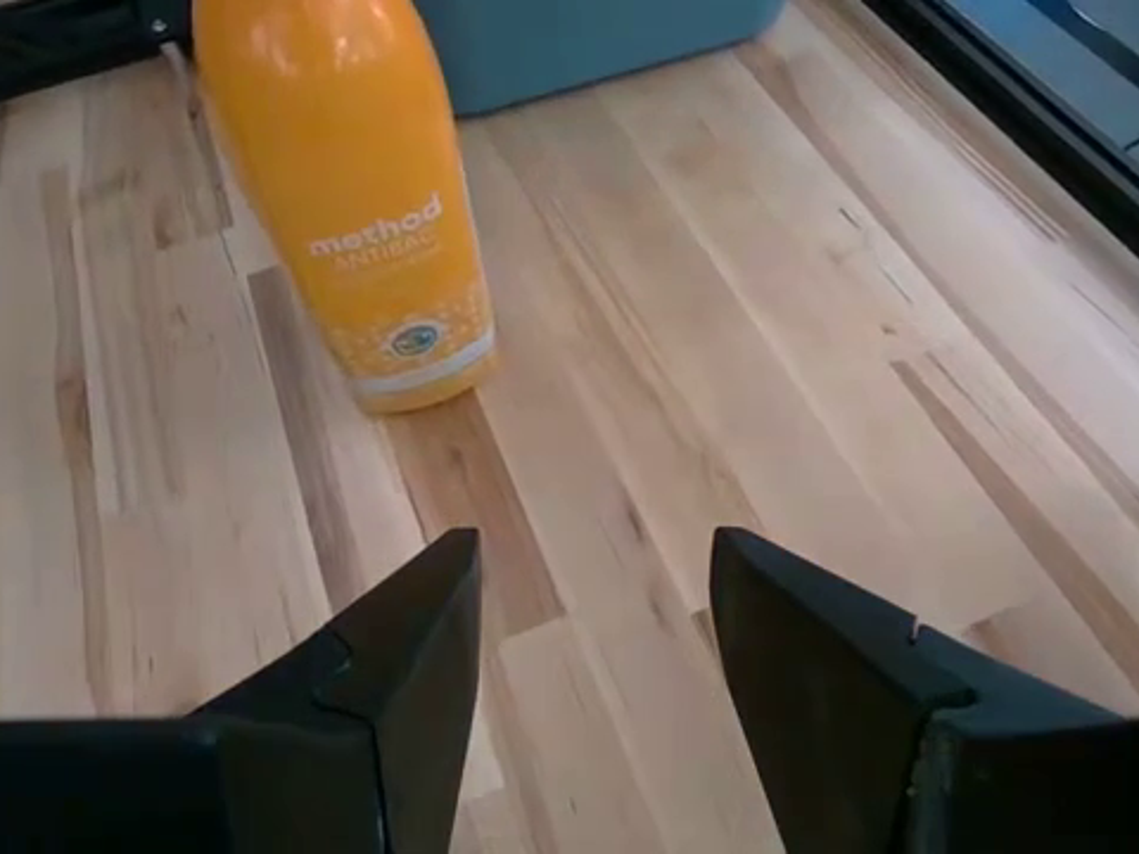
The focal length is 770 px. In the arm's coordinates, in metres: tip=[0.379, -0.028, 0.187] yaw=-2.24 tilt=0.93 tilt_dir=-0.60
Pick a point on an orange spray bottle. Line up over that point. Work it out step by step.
Orange spray bottle: at (321, 72)
Going straight down, the gripper lands at: (617, 769)
Error right in the picture ≈ -0.074 m
Error up in the picture ≈ 0.158 m
Picture right, in the arm's axes = (cos(yaw), sin(yaw)) = (cos(-2.24), sin(-2.24)) = (-0.620, -0.784)
Picture up, in the arm's axes = (-sin(yaw), cos(yaw)) = (0.784, -0.620)
Move = error right · picture right + error up · picture up = -0.074 · (-0.620, -0.784) + 0.158 · (0.784, -0.620) = (0.170, -0.040) m
Target = tip + move = (0.379, -0.028) + (0.170, -0.040) = (0.549, -0.068) m
Length of the move = √(0.170² + (-0.040)²) = 0.175 m
Lined up before the move (within 0.02 m)? 0.175 ≥ 0.02, so no
